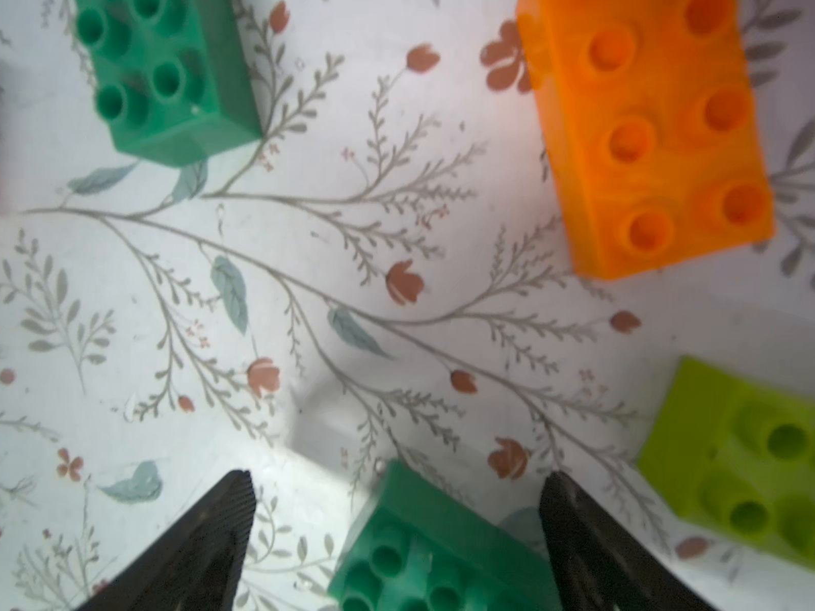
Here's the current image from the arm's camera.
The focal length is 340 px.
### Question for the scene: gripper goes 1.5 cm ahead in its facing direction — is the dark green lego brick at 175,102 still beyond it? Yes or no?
yes

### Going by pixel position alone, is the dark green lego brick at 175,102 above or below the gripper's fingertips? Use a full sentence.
In the image, the dark green lego brick at 175,102 is above the gripper's fingertips.

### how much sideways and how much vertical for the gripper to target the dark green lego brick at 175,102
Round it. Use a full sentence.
Move 5 cm to the left and 9 cm up to align with the dark green lego brick at 175,102.

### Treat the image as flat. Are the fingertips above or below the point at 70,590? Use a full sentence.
The fingertips appear above the point at 70,590 in the image.

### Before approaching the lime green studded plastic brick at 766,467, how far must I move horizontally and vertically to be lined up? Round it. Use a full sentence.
The move is 8 cm to the right and 3 cm up.

